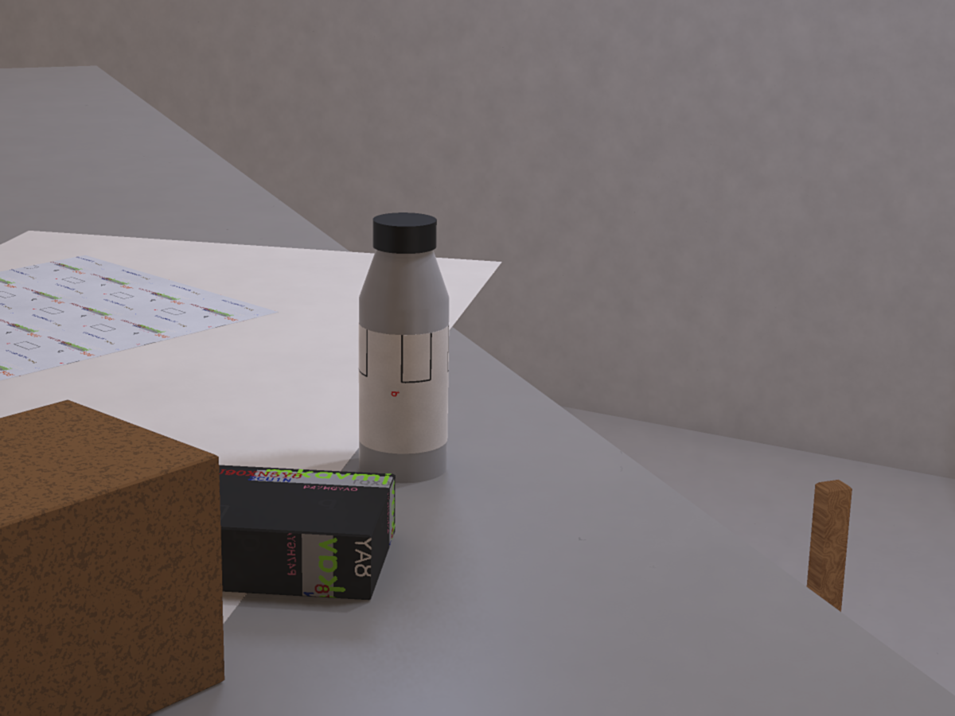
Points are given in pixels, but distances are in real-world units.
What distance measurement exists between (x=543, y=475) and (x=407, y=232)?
139 mm

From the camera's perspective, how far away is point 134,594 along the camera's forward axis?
58.3 cm

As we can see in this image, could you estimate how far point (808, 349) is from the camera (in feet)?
11.233

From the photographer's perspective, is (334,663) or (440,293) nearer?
(334,663)

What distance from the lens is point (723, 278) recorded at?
3.472 meters

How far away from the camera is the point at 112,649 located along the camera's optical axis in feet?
1.906

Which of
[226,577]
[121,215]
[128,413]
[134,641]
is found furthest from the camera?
[121,215]

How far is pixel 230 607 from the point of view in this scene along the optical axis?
685 millimetres

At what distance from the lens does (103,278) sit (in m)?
1.173

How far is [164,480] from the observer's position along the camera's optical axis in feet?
1.911

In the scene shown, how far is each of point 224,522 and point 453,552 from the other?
105 millimetres

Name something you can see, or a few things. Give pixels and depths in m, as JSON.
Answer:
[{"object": "box", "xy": [305, 531], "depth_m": 0.688}]

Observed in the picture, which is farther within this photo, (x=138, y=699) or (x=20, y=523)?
(x=138, y=699)

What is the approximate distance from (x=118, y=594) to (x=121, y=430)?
69mm

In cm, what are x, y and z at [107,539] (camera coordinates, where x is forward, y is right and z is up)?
(56.9, -12.3, -6.0)

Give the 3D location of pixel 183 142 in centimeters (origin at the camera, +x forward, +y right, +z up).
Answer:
(168.6, -28.9, 21.3)

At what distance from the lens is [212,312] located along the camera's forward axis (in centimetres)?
109.8

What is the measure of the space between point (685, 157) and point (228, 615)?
2.859 metres
